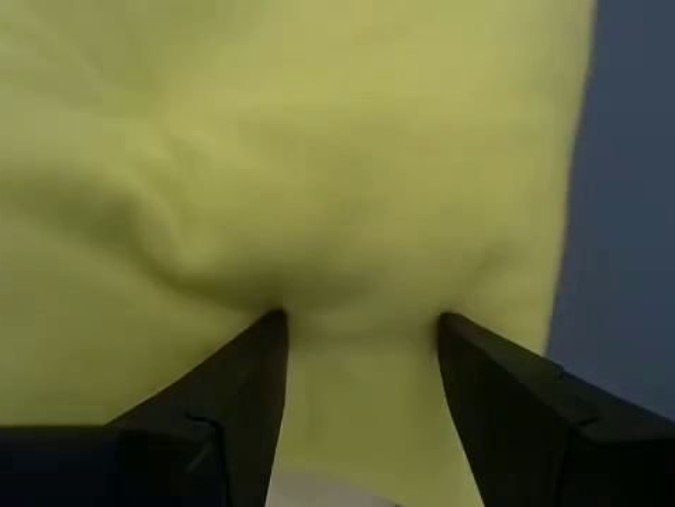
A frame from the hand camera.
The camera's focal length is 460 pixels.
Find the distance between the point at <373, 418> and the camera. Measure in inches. 4.7 in
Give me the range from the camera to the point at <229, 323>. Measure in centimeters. 11.5 cm
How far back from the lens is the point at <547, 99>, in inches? 5.0 in
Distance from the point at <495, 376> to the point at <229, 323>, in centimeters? 6.5 cm
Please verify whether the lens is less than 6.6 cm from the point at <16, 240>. no
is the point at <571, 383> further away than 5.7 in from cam no
